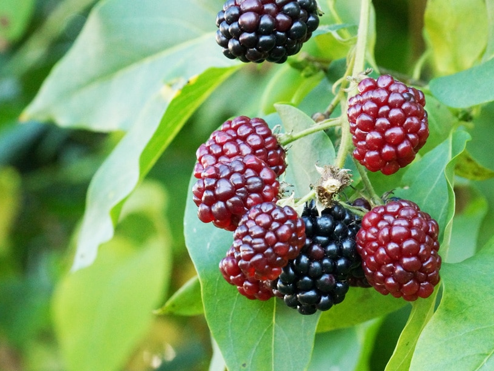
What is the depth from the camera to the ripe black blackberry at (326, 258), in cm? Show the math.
Opposite edges: (311, 202), (311, 314)
True size across the line of sight ≈ 2.1 cm
Apparent size = 314 − 202 = 112 px
Focal length ≈ 1780 px
Distance from the camera = focal length × true size ÷ apparent size = 1780 × 2.1 ÷ 112 = 33.4 cm
